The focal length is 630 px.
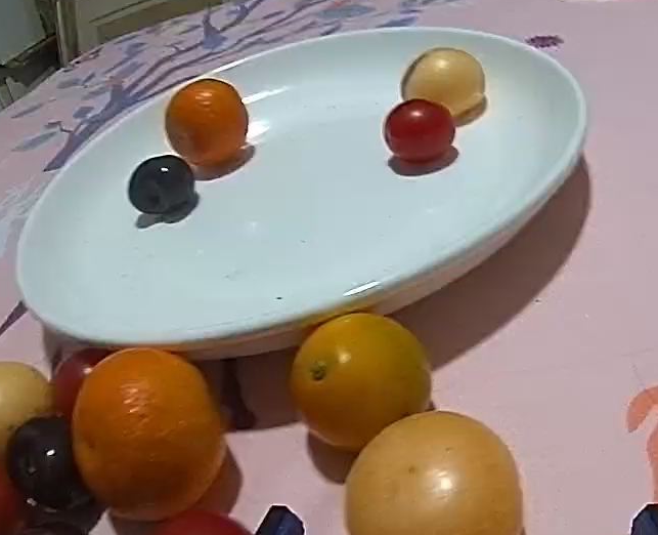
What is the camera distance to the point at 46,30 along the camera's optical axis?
1606 millimetres

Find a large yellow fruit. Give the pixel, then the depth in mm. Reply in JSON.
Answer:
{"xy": [431, 503], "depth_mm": 124}

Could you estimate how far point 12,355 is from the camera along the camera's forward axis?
0.269 meters

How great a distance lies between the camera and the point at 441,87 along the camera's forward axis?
11.32 inches

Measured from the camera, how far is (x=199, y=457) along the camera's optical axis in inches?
6.20

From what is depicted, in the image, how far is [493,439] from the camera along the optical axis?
13.5 cm

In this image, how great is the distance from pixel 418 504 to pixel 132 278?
0.180 metres

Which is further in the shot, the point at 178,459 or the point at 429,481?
the point at 178,459

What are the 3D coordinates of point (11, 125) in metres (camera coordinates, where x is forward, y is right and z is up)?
(0.580, -0.331, 0.152)

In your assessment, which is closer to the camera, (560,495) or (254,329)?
(560,495)

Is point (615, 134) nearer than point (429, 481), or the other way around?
point (429, 481)

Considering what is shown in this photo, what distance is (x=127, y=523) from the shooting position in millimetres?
176

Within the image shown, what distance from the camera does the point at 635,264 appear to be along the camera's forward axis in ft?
0.652

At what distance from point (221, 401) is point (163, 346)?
0.120 feet

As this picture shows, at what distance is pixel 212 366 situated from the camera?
0.219 m

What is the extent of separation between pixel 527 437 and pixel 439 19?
0.404 m

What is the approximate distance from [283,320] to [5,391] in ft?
0.344

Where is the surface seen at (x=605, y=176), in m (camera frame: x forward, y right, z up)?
(0.245, 0.114, 0.041)
